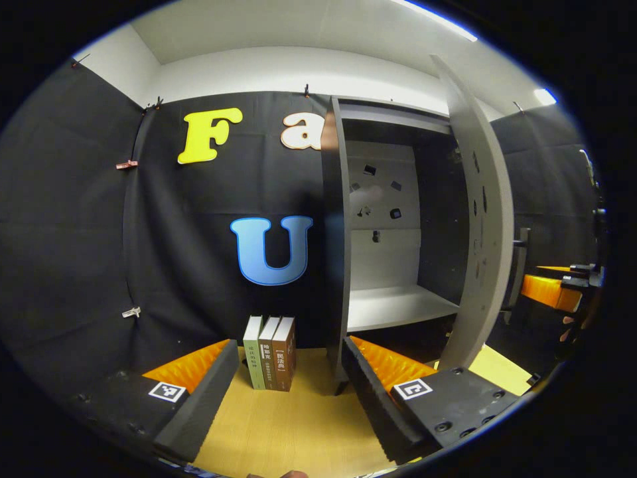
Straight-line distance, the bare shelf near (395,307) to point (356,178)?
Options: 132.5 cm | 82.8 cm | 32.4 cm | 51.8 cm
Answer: 51.8 cm
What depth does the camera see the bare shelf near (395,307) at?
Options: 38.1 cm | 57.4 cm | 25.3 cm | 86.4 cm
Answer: 57.4 cm
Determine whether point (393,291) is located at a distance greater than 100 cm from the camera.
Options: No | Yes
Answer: No
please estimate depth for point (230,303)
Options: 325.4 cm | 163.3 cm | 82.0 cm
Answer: 82.0 cm
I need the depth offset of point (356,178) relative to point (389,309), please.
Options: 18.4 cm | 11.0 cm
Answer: 18.4 cm
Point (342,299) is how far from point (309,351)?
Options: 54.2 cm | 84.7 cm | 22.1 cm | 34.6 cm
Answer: 54.2 cm
